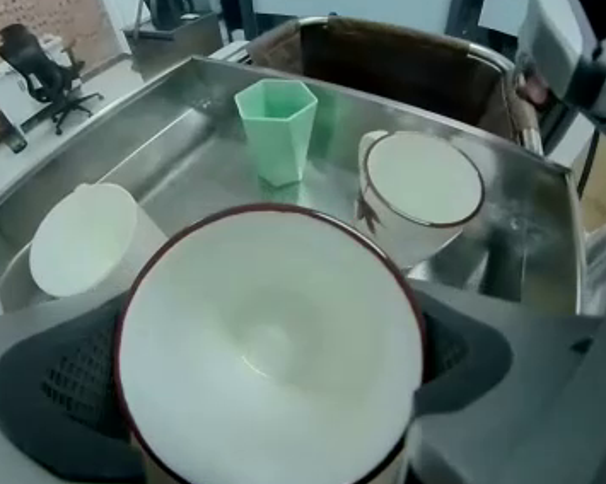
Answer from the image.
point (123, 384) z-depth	79 mm.
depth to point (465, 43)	327 mm.
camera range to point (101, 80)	2029 mm.
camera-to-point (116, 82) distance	2011 mm.
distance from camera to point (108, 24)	1897 mm.
